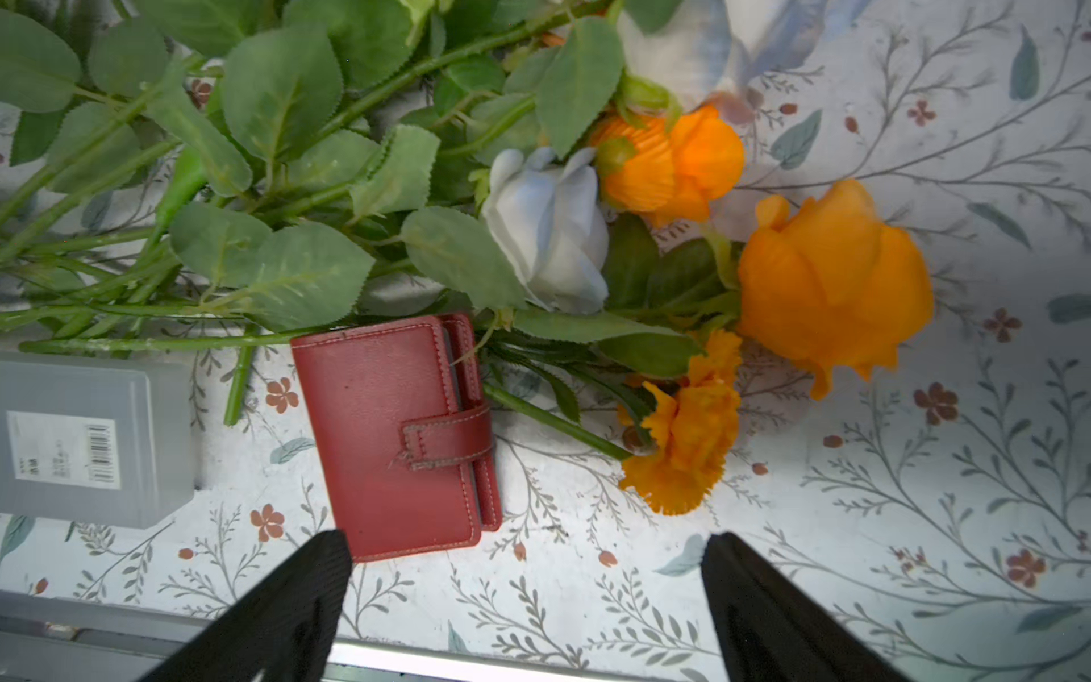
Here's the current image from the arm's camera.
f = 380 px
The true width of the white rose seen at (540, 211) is 1.7 inches.
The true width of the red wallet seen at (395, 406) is 3.1 inches.
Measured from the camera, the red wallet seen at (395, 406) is 6.7 inches away.
